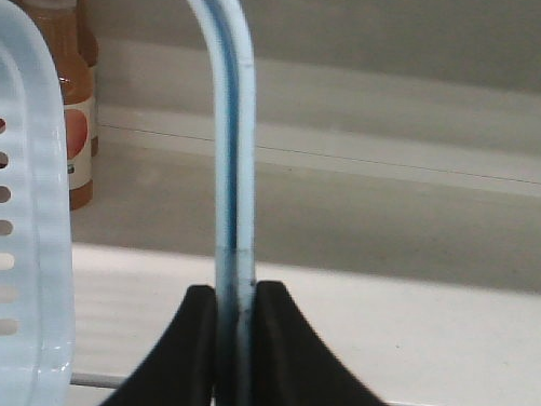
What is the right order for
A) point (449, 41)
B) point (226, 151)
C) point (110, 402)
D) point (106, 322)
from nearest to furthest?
1. point (110, 402)
2. point (226, 151)
3. point (106, 322)
4. point (449, 41)

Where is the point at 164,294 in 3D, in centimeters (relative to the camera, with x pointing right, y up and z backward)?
(-7.9, -6.8, -39.2)

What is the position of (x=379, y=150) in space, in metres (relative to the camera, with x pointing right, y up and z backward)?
(0.133, 0.064, -0.661)

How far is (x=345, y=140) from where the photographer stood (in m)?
0.663

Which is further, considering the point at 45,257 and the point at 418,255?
the point at 418,255

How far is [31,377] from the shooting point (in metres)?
0.250

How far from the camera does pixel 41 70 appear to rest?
21.7 cm

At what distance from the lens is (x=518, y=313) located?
1.495ft

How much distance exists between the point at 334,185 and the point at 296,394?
0.514m

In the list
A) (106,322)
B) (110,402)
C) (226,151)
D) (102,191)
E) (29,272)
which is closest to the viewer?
(110,402)

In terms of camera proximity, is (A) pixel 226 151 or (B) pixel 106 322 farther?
(B) pixel 106 322

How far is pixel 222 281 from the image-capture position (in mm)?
110

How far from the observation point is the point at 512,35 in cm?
61.5

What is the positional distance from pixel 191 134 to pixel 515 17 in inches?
15.13

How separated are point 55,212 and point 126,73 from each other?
0.403 metres

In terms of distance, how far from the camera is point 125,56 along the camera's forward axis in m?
0.607

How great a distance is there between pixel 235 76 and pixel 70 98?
407 mm

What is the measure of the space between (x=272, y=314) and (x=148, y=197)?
417 mm

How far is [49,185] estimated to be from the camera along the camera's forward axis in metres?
0.246

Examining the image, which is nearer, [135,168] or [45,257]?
[45,257]

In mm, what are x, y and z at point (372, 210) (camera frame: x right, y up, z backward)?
(104, -7, -556)

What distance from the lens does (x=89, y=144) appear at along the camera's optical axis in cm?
49.1

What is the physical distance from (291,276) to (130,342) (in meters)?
0.143
